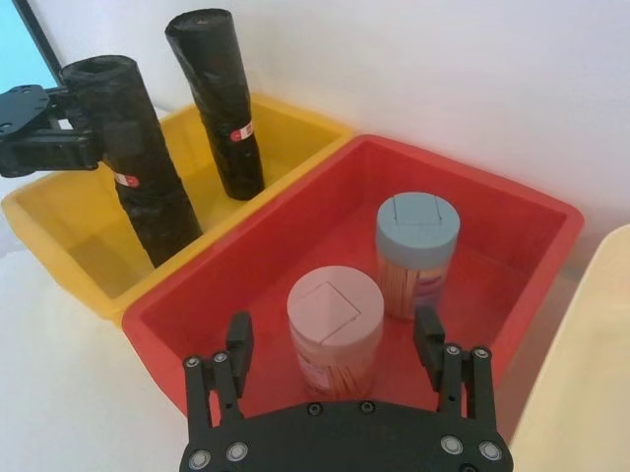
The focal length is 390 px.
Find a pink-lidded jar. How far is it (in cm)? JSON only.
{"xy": [335, 319], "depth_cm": 18.8}
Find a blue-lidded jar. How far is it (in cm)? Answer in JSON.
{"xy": [418, 247], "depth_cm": 21.8}
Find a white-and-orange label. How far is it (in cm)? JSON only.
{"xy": [123, 179], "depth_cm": 26.8}
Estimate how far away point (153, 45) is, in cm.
47.0
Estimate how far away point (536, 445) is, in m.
0.22
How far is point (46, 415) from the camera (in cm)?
25.3
